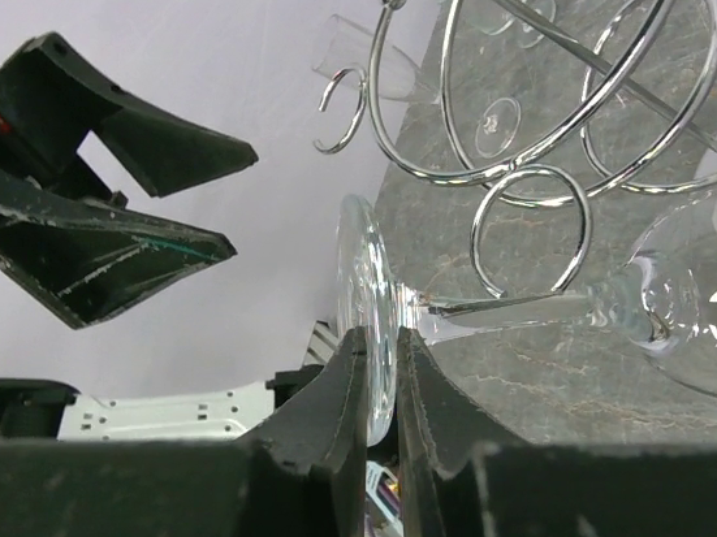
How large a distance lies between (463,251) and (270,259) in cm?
34.7

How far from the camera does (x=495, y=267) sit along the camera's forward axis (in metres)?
0.544

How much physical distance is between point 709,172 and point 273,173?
0.586 m

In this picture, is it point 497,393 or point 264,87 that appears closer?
point 497,393

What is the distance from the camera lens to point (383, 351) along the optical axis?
0.405 feet

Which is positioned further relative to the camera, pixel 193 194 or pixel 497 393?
pixel 193 194

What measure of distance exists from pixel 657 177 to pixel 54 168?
15.50 inches

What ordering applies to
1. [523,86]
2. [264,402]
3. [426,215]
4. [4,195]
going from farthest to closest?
1. [426,215]
2. [523,86]
3. [264,402]
4. [4,195]

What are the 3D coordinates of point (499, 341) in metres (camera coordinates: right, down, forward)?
(0.130, 0.067, 0.511)

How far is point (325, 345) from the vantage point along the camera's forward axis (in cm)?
84.1

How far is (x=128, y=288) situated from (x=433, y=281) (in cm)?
40.4

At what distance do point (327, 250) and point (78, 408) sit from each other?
438mm

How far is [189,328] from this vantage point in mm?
812

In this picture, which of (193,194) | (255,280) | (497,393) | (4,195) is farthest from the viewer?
(255,280)

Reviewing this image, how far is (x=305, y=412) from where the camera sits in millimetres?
88

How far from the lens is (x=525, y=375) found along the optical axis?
1.547 ft

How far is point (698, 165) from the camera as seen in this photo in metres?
0.377

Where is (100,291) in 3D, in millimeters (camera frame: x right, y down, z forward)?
(-125, 12, 279)

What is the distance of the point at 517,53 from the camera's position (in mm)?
605

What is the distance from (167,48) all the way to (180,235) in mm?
572

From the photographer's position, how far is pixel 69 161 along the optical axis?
0.300 metres

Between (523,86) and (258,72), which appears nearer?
(523,86)

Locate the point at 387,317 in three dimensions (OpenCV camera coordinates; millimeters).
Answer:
(7, 12, 140)
